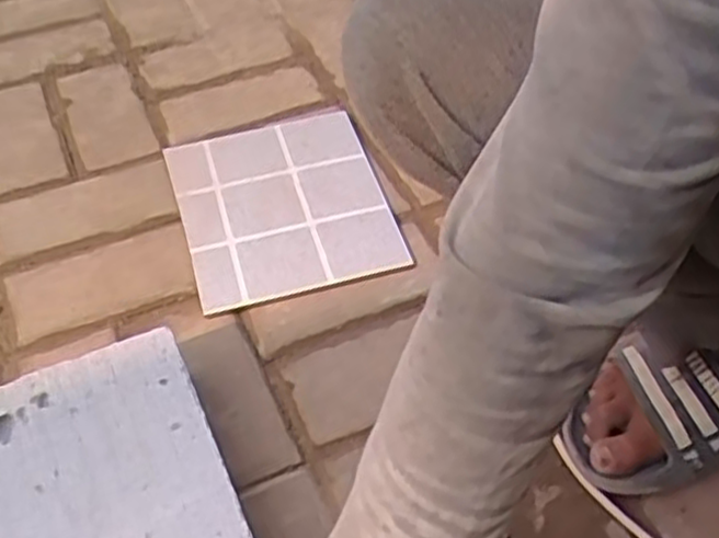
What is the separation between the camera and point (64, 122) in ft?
3.23

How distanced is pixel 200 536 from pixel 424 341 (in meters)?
0.29

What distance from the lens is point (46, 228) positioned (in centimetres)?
85.0

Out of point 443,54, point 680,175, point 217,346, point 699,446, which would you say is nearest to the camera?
point 680,175

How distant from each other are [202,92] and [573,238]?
78.2 cm

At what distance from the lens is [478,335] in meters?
0.33

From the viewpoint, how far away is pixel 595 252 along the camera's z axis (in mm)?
312

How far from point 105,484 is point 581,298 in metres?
0.40

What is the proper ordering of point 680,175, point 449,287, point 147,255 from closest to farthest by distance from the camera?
1. point 680,175
2. point 449,287
3. point 147,255

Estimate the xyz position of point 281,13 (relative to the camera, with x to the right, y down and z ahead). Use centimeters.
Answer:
(-10.7, -35.0, 109.9)

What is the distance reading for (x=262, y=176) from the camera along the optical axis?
884 mm

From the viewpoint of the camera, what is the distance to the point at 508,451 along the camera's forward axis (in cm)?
35.6

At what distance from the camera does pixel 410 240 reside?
822 millimetres

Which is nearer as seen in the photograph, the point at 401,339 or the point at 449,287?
the point at 449,287

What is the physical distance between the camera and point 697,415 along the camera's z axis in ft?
2.08

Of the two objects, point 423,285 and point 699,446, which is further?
point 423,285

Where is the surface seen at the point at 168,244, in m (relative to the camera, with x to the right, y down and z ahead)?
(-0.199, -0.025, 0.836)

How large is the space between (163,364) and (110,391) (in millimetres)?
46

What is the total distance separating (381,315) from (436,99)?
0.39 m

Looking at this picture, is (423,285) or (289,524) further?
(423,285)

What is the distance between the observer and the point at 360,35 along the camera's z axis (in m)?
0.41

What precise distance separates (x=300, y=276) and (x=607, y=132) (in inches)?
20.90

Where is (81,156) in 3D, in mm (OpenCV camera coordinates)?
(-322, -131, 931)
